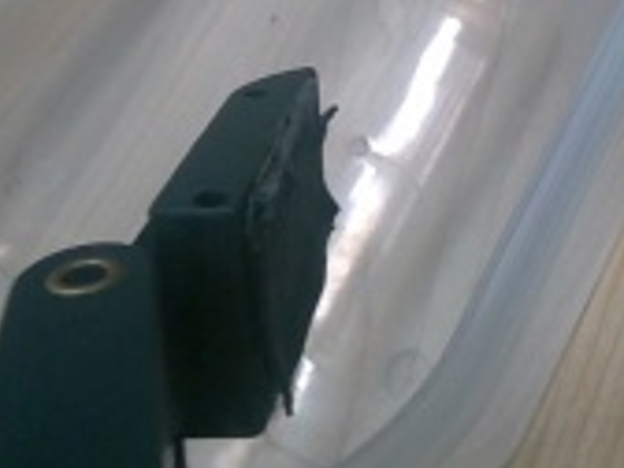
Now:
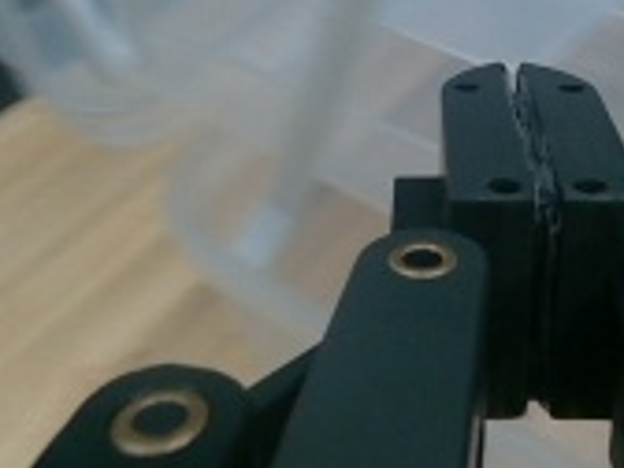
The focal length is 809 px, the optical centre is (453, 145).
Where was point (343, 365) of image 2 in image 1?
on the gripper
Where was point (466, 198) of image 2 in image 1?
on the gripper
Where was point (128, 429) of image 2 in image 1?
on the gripper
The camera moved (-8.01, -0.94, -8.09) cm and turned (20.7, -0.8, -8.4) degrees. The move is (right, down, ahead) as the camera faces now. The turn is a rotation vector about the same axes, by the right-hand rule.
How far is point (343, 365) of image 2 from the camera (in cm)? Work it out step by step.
Same point in image 1: it moves with the camera, so can't triangulate
Depth by eye ≈ 6.3 cm
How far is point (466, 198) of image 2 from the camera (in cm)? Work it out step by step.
Same point in image 1: it moves with the camera, so can't triangulate
Depth by eye ≈ 8.6 cm
